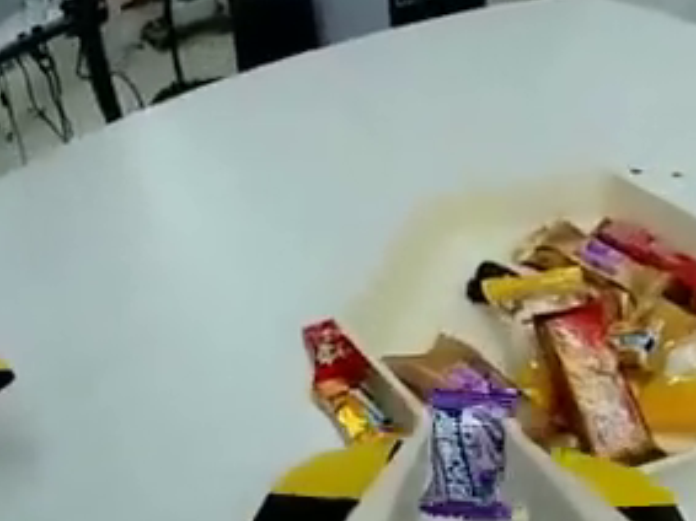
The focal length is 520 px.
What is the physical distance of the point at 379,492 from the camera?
8.3 centimetres

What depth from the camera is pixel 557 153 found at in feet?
1.273

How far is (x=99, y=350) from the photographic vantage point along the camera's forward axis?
28.6 cm

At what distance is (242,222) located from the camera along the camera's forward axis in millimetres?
369

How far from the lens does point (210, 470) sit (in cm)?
22.0

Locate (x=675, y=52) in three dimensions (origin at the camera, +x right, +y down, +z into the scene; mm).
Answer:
(445, -290, 577)

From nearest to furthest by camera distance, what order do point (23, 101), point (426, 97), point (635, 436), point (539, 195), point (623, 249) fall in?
point (635, 436), point (623, 249), point (539, 195), point (426, 97), point (23, 101)

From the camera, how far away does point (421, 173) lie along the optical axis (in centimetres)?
38.8

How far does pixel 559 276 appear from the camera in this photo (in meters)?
0.244

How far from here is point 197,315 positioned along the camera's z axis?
30.0cm

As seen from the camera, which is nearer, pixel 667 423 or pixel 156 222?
pixel 667 423

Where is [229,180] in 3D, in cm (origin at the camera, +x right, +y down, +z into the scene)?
(-9.8, -6.3, 41.8)

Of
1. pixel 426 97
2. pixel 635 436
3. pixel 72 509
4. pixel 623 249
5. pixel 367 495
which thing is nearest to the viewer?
pixel 367 495

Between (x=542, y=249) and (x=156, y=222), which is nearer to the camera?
(x=542, y=249)

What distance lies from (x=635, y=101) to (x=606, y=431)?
0.410 m

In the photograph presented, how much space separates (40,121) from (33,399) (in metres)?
3.288

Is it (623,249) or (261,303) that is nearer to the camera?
(623,249)

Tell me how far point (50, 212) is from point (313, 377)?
32.6 cm

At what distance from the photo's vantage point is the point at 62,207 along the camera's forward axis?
1.407 ft

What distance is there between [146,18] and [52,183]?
4.458 m

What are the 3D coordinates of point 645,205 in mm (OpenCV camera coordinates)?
(175, -31, 272)

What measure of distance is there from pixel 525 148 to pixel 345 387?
265 millimetres

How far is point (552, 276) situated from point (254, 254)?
18.7cm
